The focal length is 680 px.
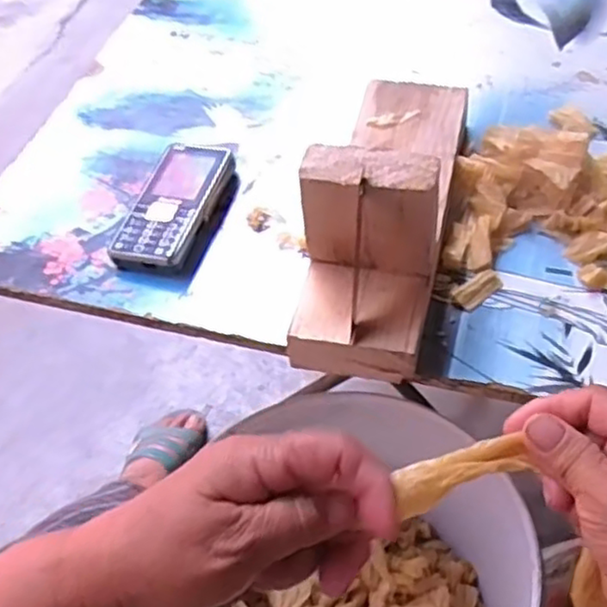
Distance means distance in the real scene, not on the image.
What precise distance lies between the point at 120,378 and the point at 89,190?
1.766ft

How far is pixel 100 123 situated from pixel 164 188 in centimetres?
13.2

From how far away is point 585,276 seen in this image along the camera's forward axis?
0.475 m

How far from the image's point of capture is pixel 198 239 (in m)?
0.542

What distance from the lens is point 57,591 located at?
0.255m

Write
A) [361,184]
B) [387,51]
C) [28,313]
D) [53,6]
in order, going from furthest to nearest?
[53,6] → [28,313] → [387,51] → [361,184]

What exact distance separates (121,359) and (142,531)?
886mm

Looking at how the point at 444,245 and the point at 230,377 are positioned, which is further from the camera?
the point at 230,377

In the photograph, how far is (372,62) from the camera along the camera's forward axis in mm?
663

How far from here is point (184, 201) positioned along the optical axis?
547 millimetres

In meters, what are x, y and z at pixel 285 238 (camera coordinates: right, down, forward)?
(-0.012, -0.048, 0.540)

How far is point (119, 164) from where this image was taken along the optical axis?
612 millimetres

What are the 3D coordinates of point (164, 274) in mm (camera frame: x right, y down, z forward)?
(-100, -19, 523)

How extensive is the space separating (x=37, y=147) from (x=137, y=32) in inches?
6.82

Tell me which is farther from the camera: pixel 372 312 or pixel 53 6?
pixel 53 6

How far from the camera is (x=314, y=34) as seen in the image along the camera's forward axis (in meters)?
0.709

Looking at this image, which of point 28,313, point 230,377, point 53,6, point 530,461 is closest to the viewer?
point 530,461

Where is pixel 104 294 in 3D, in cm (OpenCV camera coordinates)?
(-14.4, -0.4, 52.6)

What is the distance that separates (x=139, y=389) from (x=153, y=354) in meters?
0.079

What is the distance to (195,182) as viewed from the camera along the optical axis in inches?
22.17

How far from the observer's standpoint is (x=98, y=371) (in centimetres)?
109.7

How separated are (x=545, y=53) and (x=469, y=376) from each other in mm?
366

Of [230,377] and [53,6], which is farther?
[53,6]
